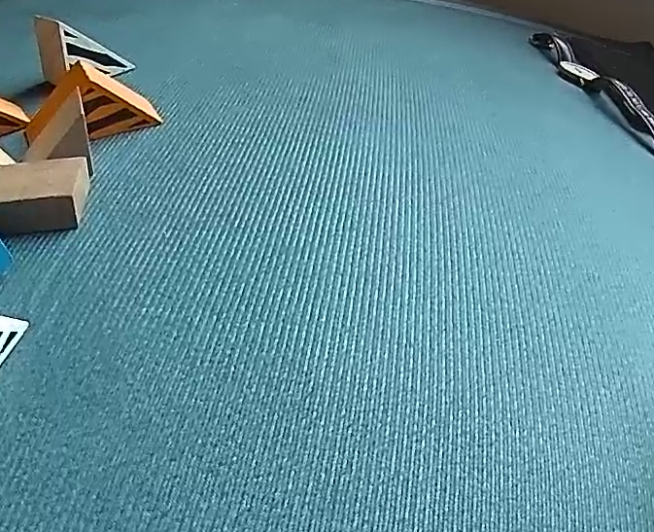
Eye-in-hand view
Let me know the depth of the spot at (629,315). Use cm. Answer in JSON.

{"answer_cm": 19.1}

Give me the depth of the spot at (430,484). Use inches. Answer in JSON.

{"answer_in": 5.1}

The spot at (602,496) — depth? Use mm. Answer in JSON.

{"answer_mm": 133}

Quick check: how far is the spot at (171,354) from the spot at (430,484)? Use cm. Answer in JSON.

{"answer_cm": 7.4}

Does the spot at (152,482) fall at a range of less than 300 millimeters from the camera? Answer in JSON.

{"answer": true}

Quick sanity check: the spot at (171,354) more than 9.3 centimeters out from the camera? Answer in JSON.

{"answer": true}

